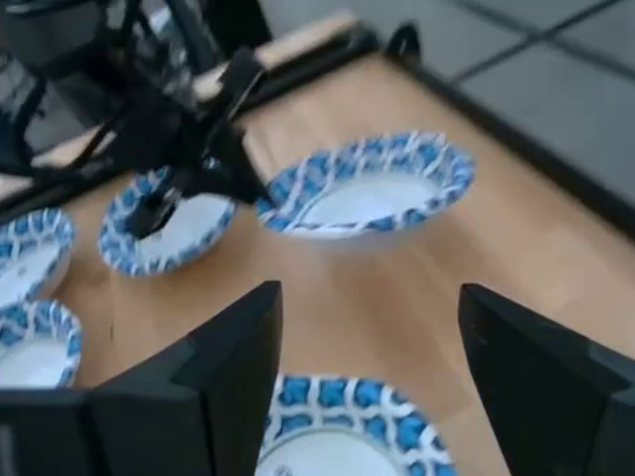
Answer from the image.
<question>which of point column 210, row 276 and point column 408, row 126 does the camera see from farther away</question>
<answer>Point column 408, row 126</answer>
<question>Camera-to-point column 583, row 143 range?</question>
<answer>65.3 inches</answer>
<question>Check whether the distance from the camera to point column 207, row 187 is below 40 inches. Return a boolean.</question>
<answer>True</answer>
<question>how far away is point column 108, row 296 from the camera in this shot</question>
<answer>20.4 inches</answer>
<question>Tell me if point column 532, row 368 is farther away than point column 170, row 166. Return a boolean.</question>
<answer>False</answer>
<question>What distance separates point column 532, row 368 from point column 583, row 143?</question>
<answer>75.2 inches</answer>
